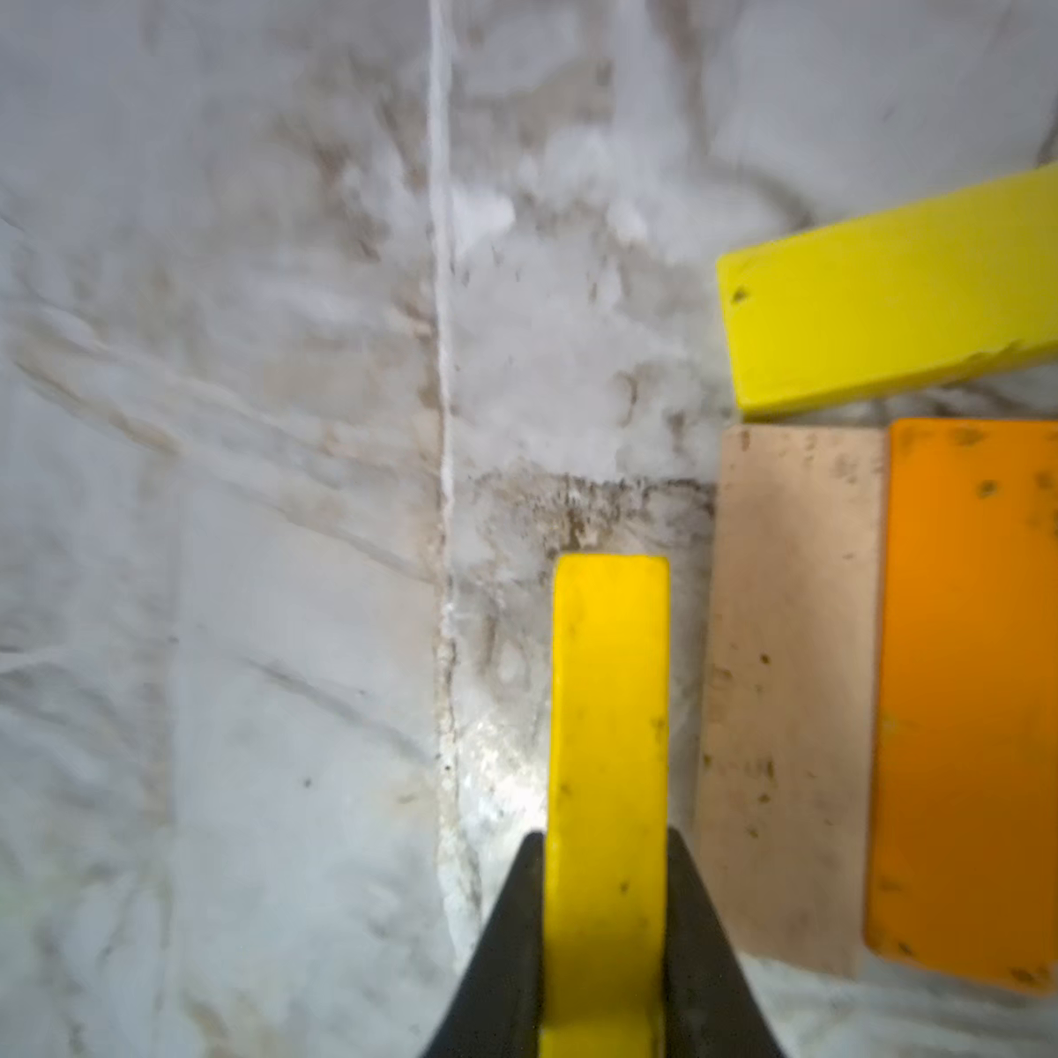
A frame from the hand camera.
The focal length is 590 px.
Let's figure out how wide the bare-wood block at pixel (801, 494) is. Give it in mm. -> Around 30 mm
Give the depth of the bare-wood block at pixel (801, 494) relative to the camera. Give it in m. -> Around 0.112 m
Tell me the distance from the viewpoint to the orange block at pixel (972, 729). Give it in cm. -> Around 10.2 cm
